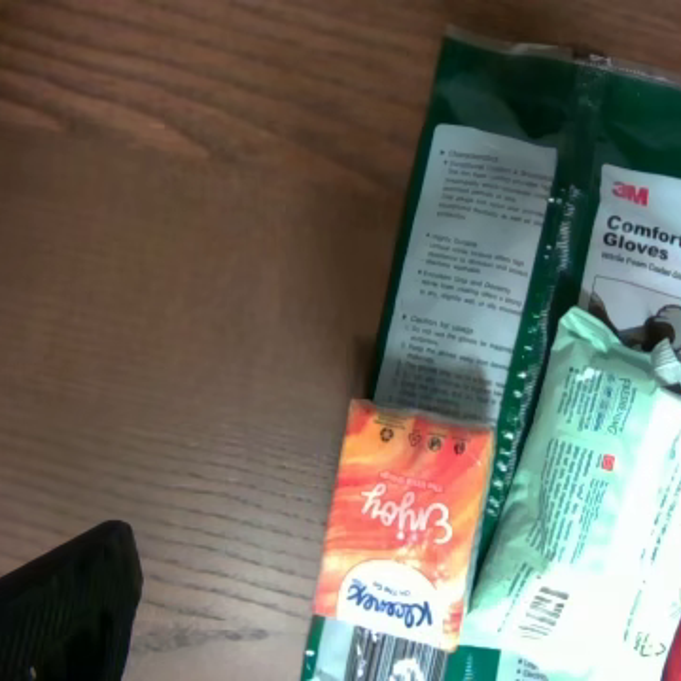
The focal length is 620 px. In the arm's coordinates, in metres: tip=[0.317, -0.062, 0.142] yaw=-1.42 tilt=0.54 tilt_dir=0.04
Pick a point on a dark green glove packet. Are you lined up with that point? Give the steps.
Dark green glove packet: pixel (632, 209)
Spot straight below the gripper: (386, 470)
Error right in the image ≈ 0.098 m
Error up in the image ≈ 0.099 m
Image right, in the arm's axes = (cos(yaw), sin(yaw)) = (cos(-1.42), sin(-1.42)) = (0.150, -0.989)
Image up, in the arm's axes = (-sin(yaw), cos(yaw)) = (0.989, 0.150)
Move = error right * image right + error up * image up = 0.098 * (0.150, -0.989) + 0.099 * (0.989, 0.150) = (0.113, -0.082) m
Target = tip + move = (0.317, -0.062) + (0.113, -0.082) = (0.430, -0.144) m
Length of the move = sqrt(0.113^2 + (-0.082)^2) = 0.140 m
Lined up (within 0.02 m)? 0.140 >= 0.02, so no
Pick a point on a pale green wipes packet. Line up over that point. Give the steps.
Pale green wipes packet: pixel (606, 471)
Spot straight below the gripper: (386, 470)
Error right in the image ≈ 0.077 m
Error up in the image ≈ -0.002 m
Image right, in the arm's axes = (cos(yaw), sin(yaw)) = (cos(-1.42), sin(-1.42)) = (0.150, -0.989)
Image up, in the arm's axes = (-sin(yaw), cos(yaw)) = (0.989, 0.150)
Move = error right * image right + error up * image up = 0.077 * (0.150, -0.989) + (-0.002) * (0.989, 0.150) = (0.010, -0.076) m
Target = tip + move = (0.317, -0.062) + (0.010, -0.076) = (0.327, -0.138) m
Length of the move = sqrt(0.010^2 + (-0.076)^2) = 0.077 m
Lined up already (within 0.02 m)? 0.077 >= 0.02, so no
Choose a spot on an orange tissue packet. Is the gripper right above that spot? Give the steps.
Orange tissue packet: pixel (407, 530)
Spot straight below the gripper: (386, 470)
Error right in the image ≈ 0.007 m
Error up in the image ≈ -0.019 m
Image right, in the arm's axes = (cos(yaw), sin(yaw)) = (cos(-1.42), sin(-1.42)) = (0.150, -0.989)
Image up, in the arm's axes = (-sin(yaw), cos(yaw)) = (0.989, 0.150)
Move = error right * image right + error up * image up = 0.007 * (0.150, -0.989) + (-0.019) * (0.989, 0.150) = (-0.018, -0.010) m
Target = tip + move = (0.317, -0.062) + (-0.018, -0.010) = (0.299, -0.072) m
Length of the move = sqrt((-0.018)^2 + (-0.010)^2) = 0.021 m
Lined up (within 0.02 m)? 0.021 >= 0.02, so no
